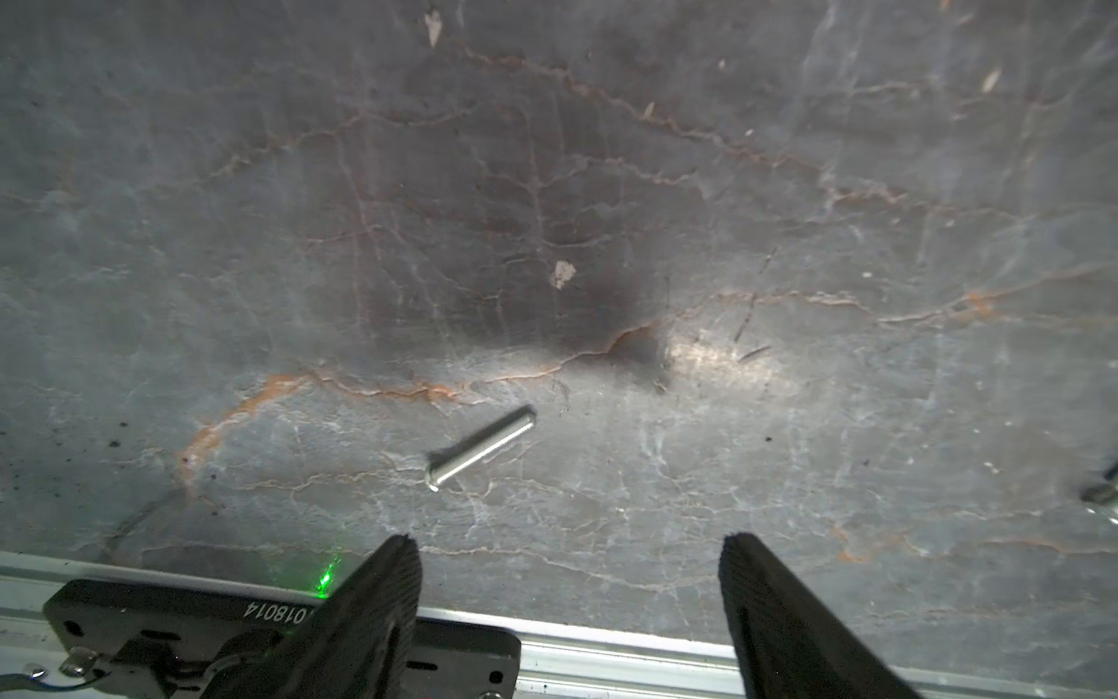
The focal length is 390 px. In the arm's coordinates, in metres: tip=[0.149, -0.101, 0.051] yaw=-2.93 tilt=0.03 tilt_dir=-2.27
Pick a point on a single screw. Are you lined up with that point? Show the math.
Single screw: at (481, 449)
Where the gripper would land: (560, 446)
Offset right in the picture ≈ -0.026 m
Offset up in the picture ≈ 0.001 m
Picture right, in the arm's axes = (cos(yaw), sin(yaw)) = (cos(-2.93), sin(-2.93)) = (-0.978, -0.210)
Picture up, in the arm's axes = (-sin(yaw), cos(yaw)) = (0.210, -0.978)
Move = offset right * picture right + offset up * picture up = -0.026 * (-0.978, -0.210) + 0.001 * (0.210, -0.978) = (0.026, 0.004) m
Goal = tip + move = (0.149, -0.101) + (0.026, 0.004) = (0.175, -0.097) m
Length of the move = sqrt(0.026^2 + 0.004^2) = 0.026 m
Lined up (within 0.02 m)? 0.026 >= 0.02, so no
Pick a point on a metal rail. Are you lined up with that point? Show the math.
Metal rail: at (605, 653)
Where the gripper would land: (560, 446)
Offset right in the picture ≈ 0.020 m
Offset up in the picture ≈ -0.118 m
Picture right, in the arm's axes = (cos(yaw), sin(yaw)) = (cos(-2.93), sin(-2.93)) = (-0.978, -0.210)
Picture up, in the arm's axes = (-sin(yaw), cos(yaw)) = (0.210, -0.978)
Move = offset right * picture right + offset up * picture up = 0.020 * (-0.978, -0.210) + (-0.118) * (0.210, -0.978) = (-0.044, 0.111) m
Goal = tip + move = (0.149, -0.101) + (-0.044, 0.111) = (0.105, 0.010) m
Length of the move = sqrt((-0.044)^2 + 0.111^2) = 0.119 m
Lined up (within 0.02 m)? 0.119 >= 0.02, so no
